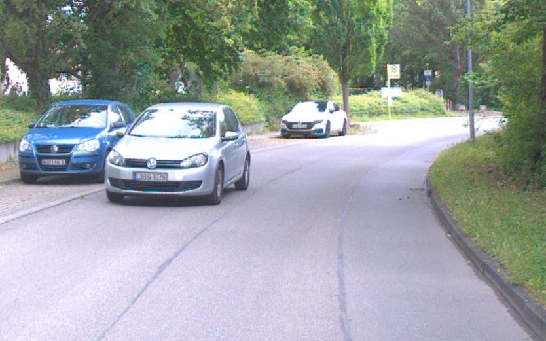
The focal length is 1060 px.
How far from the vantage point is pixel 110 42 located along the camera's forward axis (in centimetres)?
3018

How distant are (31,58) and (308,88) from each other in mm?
24571

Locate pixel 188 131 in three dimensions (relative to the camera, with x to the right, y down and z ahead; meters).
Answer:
(-1.54, -0.68, 19.12)

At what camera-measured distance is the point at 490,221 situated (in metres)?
12.2

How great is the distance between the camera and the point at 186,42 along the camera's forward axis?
41.8 metres

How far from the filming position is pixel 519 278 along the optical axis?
882 centimetres

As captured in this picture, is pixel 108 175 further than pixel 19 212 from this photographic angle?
Yes

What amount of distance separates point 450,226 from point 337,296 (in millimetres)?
5370

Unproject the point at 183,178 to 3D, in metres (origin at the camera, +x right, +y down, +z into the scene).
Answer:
(-1.33, 0.11, 15.75)

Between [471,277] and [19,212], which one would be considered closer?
[471,277]

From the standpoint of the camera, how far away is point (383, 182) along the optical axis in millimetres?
20535

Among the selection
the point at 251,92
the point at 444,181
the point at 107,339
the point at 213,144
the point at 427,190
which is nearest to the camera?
the point at 107,339

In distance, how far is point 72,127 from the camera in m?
19.5

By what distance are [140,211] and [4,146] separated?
887 cm

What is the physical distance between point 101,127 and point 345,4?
28106 millimetres

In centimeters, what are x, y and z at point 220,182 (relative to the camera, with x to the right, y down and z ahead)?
(-81, 17, 1615)

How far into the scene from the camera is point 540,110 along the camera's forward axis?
19.5 metres

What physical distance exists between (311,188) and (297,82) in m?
31.5

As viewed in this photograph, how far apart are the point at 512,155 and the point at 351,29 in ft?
92.7

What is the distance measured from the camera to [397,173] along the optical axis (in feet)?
76.3

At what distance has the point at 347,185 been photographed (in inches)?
785

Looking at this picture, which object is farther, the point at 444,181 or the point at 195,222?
the point at 444,181

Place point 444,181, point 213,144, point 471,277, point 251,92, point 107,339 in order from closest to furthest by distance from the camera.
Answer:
point 107,339
point 471,277
point 213,144
point 444,181
point 251,92
